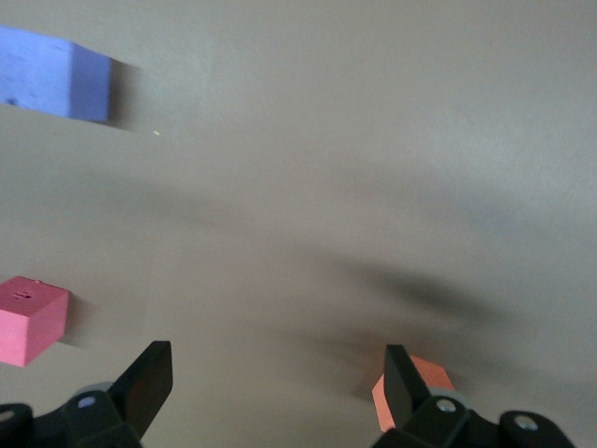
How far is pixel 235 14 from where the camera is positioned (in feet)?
1.05

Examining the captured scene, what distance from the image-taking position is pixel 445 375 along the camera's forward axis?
1.291 ft

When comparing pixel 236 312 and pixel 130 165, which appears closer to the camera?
pixel 130 165

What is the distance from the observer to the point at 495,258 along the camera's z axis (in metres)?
0.37

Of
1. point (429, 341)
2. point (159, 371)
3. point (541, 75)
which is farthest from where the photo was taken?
point (429, 341)

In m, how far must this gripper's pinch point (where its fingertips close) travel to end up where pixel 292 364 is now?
0.27

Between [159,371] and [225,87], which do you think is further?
[225,87]

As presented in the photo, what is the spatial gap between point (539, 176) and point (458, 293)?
5.52 inches

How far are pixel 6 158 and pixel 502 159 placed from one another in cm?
49.1

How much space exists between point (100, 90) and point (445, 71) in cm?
31.5

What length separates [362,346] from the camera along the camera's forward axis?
1.325 feet

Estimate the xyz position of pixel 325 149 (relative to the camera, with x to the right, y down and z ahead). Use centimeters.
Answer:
(2.3, -7.5, 34.9)

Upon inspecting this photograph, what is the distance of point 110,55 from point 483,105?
0.35m

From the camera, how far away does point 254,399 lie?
42.7 cm

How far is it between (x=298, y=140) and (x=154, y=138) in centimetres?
14.1

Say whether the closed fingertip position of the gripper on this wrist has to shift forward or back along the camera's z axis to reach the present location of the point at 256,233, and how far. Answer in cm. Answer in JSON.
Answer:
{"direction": "forward", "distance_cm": 20.9}

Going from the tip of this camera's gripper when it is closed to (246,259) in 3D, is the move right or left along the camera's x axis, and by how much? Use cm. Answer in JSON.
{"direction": "left", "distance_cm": 4.7}

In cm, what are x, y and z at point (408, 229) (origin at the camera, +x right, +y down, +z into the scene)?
(10.8, 0.1, 36.7)

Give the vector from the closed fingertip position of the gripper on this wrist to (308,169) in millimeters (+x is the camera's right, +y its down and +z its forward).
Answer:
(17, -120, 190)

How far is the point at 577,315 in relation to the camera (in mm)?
385

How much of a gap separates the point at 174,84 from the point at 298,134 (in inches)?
4.90

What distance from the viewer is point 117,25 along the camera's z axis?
0.33 meters

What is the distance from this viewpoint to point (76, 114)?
30.3 centimetres

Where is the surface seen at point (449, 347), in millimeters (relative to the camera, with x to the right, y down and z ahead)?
(165, 133, 400)

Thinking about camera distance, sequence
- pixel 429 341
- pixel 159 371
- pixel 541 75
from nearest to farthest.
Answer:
1. pixel 159 371
2. pixel 541 75
3. pixel 429 341

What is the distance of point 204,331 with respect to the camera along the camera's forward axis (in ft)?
1.33

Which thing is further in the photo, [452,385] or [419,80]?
[452,385]
